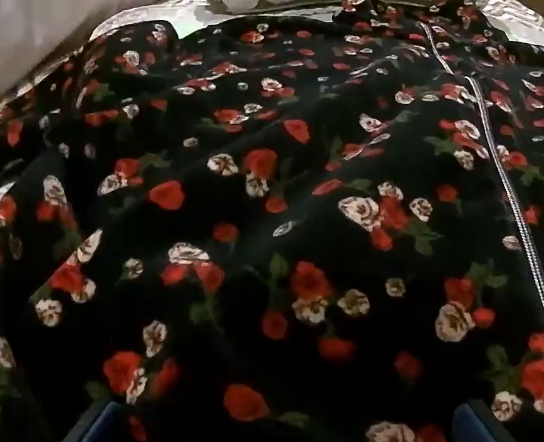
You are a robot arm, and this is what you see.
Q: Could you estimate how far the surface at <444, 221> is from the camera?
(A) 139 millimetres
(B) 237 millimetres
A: A
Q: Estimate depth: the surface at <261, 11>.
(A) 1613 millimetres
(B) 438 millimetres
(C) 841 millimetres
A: B
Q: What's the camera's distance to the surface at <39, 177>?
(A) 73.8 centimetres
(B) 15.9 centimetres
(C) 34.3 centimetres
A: B
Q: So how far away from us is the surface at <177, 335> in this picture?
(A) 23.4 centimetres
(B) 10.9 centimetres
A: B
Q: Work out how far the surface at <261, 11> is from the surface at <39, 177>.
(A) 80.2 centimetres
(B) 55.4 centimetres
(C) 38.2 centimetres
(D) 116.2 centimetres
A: C
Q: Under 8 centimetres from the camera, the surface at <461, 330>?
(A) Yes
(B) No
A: B
